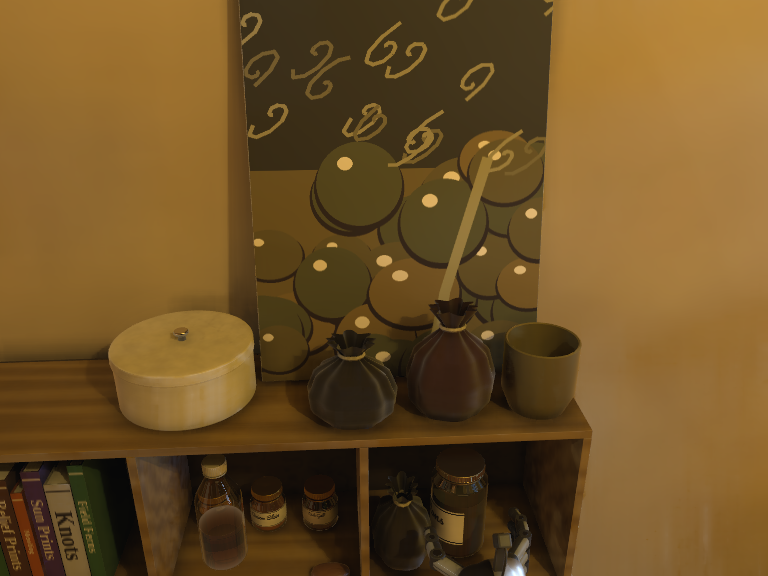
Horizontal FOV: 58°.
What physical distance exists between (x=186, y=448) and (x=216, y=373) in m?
0.104

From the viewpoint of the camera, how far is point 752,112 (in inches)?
41.13

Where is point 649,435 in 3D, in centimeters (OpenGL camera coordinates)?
(49.6, -27.5, -128.5)

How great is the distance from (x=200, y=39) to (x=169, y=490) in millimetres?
675

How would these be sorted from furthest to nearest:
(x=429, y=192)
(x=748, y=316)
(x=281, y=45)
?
(x=748, y=316) → (x=429, y=192) → (x=281, y=45)

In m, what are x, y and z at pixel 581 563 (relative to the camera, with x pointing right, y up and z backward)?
(0.404, -0.564, -1.408)

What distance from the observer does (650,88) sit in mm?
1019

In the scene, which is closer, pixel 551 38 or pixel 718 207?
pixel 551 38

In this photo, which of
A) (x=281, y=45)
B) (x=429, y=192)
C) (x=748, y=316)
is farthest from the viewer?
(x=748, y=316)

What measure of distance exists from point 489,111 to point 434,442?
0.462 metres

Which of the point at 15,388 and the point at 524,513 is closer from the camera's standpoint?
the point at 15,388

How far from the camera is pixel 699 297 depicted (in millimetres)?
1171

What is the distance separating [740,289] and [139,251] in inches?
39.10

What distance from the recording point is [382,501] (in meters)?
1.112

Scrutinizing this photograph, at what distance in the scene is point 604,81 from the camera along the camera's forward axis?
1.011m

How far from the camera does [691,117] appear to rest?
1.041m

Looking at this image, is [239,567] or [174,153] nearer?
[174,153]

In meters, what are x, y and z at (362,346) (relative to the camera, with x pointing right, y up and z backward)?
(-0.029, -0.079, -0.928)

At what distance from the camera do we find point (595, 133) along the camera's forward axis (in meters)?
1.042

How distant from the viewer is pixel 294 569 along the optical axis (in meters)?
1.087

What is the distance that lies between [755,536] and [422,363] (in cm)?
94.9

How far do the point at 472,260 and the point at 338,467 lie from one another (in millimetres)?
471

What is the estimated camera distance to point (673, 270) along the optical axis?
1146 mm
